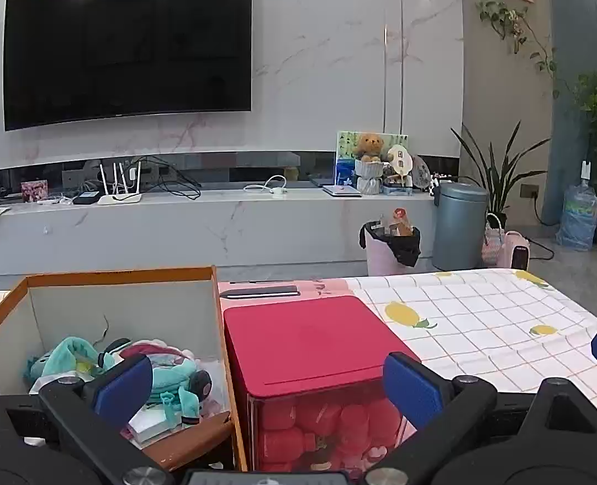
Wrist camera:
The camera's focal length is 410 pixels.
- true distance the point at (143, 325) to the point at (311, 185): 1.69 metres
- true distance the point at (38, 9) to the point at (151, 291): 1.83 metres
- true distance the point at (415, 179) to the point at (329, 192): 0.49 metres
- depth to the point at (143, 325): 0.42 metres
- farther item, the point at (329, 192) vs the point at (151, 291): the point at (329, 192)
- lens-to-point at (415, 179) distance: 2.08 metres
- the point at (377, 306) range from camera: 0.61 metres
